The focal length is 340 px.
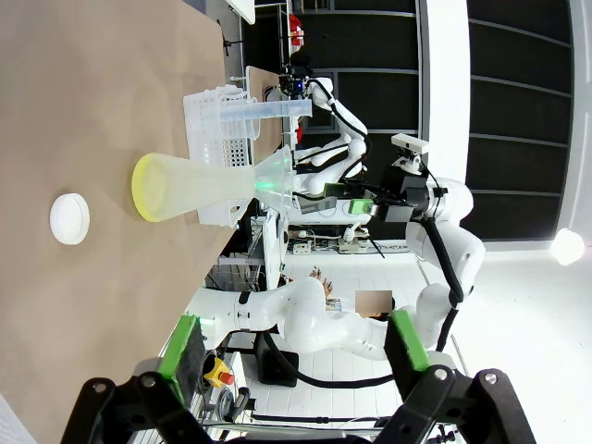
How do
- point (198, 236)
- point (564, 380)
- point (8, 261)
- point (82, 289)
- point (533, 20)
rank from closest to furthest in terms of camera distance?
point (8, 261) → point (82, 289) → point (198, 236) → point (564, 380) → point (533, 20)

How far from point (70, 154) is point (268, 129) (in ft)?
6.439

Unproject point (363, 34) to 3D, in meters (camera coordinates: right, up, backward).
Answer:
(0.912, 2.555, -3.850)

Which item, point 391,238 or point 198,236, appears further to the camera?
point 391,238

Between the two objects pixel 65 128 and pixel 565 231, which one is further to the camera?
pixel 565 231

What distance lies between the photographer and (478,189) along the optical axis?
4.556m

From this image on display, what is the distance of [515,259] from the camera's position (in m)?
4.645

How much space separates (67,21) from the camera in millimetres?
250

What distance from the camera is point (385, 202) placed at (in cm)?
50.0

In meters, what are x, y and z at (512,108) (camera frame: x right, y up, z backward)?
(3.184, 1.746, -3.944)

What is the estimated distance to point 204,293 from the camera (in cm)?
92.1

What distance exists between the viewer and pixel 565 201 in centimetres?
446.7

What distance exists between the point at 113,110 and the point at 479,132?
4909mm

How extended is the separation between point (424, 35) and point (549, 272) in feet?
13.305

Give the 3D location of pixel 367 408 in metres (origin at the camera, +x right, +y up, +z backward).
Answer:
(0.660, -1.634, -2.687)

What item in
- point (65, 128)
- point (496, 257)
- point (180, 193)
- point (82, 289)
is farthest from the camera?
point (496, 257)

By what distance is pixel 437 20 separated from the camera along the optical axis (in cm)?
346.2

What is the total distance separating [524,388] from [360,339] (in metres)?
3.050

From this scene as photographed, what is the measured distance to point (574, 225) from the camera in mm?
4341

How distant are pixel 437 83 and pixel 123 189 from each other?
4429 millimetres

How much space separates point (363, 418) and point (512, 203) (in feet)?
15.523

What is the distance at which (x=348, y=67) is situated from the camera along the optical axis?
160.81 inches

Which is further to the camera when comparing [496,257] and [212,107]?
[496,257]
